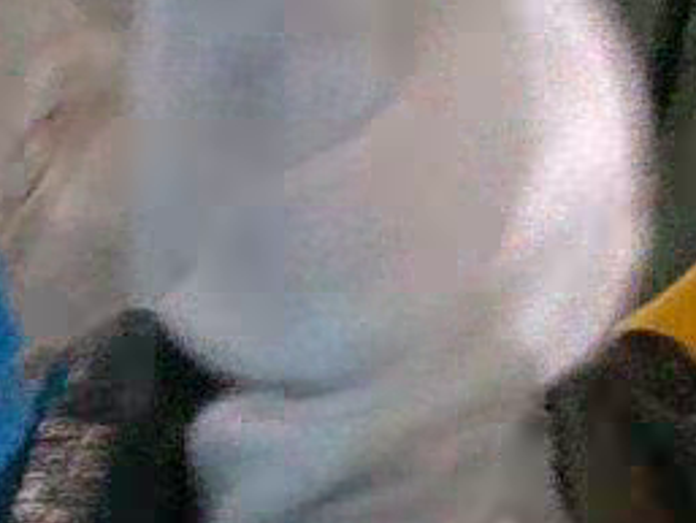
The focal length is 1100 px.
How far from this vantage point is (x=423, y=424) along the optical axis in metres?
0.083

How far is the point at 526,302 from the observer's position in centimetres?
8.7

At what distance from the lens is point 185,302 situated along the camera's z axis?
8.6 centimetres

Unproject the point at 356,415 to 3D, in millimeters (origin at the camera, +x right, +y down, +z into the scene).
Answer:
(1, 12, 82)

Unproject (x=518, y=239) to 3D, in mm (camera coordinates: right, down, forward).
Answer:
(13, -2, 86)

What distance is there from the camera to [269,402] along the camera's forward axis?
3.27 inches

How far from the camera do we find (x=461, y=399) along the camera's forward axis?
85 millimetres

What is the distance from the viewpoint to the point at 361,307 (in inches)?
3.23

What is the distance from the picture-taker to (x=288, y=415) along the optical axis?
8.2cm

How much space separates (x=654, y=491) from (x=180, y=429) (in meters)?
0.034

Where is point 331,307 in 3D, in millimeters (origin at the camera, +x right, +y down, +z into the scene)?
(-1, 4, 82)

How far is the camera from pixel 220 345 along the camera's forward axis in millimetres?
85

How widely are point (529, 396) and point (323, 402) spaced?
17 mm

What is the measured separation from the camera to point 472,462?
0.283 feet
